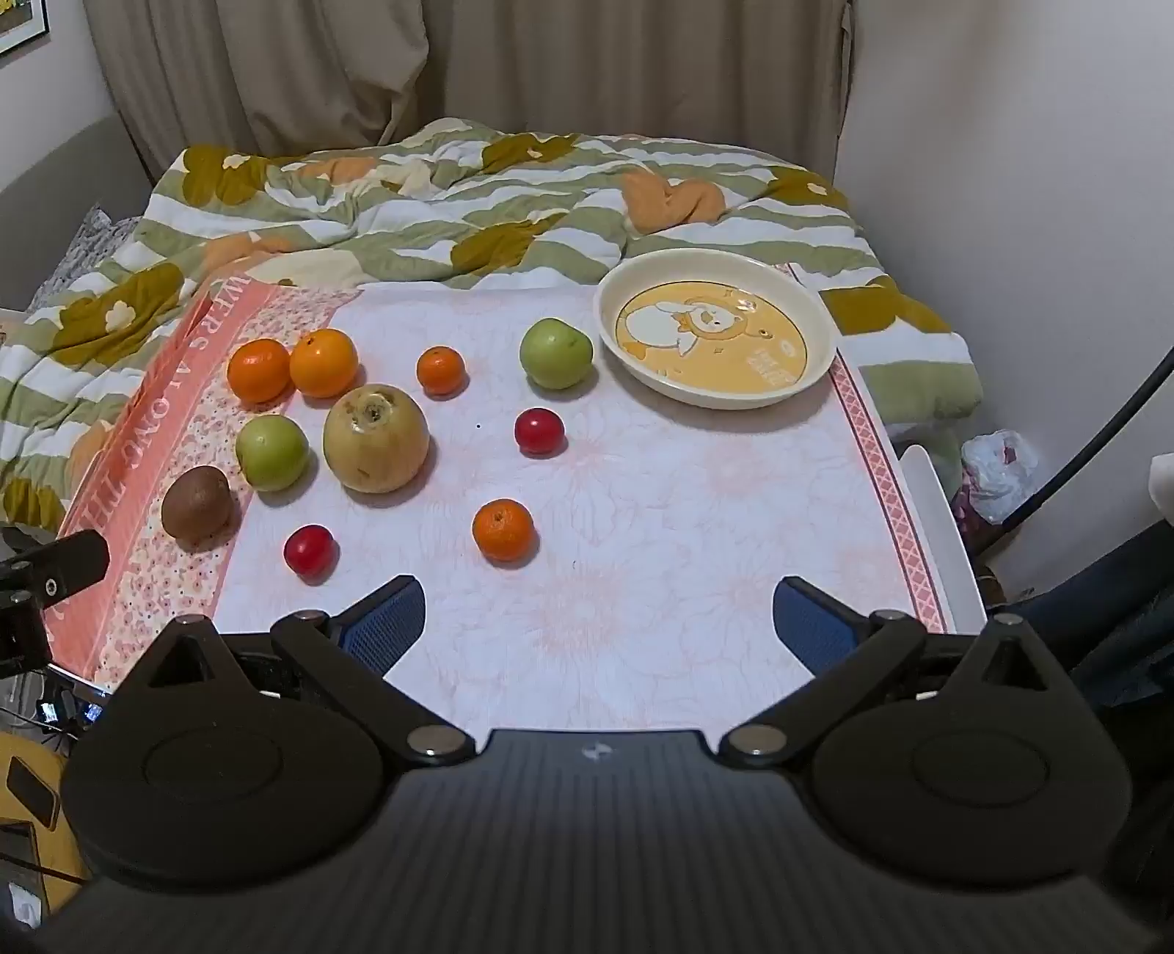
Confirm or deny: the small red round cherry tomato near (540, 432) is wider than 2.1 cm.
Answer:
Yep.
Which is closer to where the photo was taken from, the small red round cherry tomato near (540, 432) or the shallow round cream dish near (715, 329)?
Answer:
The small red round cherry tomato.
